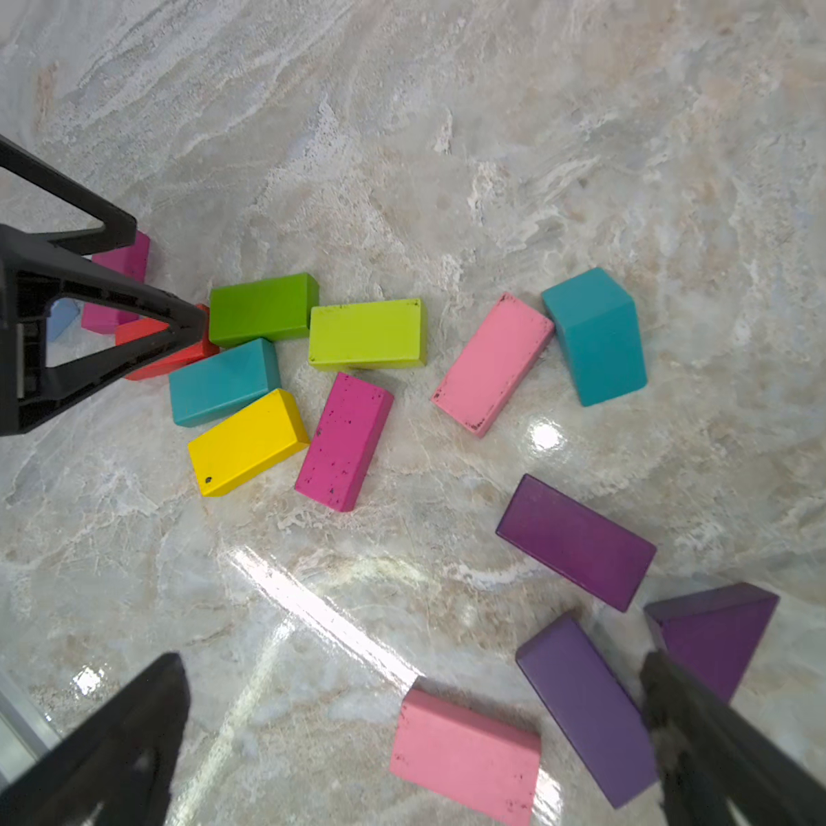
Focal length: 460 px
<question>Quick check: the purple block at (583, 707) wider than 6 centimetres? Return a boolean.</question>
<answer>False</answer>
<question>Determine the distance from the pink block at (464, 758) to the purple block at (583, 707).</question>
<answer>Straight line: 5.3 centimetres.</answer>
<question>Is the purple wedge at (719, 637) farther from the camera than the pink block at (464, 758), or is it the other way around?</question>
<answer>the pink block</answer>
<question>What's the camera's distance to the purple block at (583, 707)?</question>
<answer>Estimated at 18.5 centimetres.</answer>
